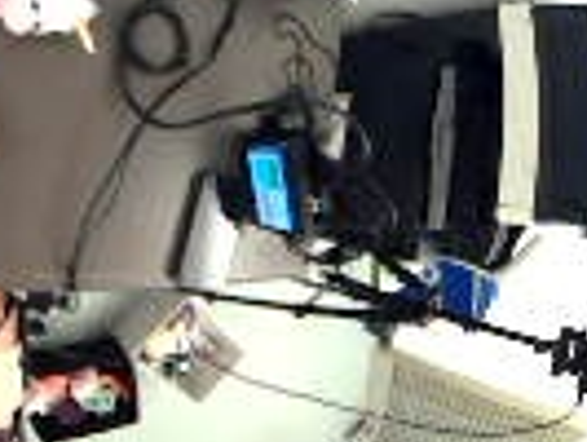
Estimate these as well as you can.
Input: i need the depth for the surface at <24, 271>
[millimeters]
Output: 269 millimeters
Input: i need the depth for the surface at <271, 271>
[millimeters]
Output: 536 millimeters
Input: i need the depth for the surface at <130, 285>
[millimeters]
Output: 364 millimeters
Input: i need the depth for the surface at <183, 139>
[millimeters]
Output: 377 millimeters
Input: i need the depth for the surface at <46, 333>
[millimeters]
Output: 892 millimeters
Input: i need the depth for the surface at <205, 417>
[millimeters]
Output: 1447 millimeters
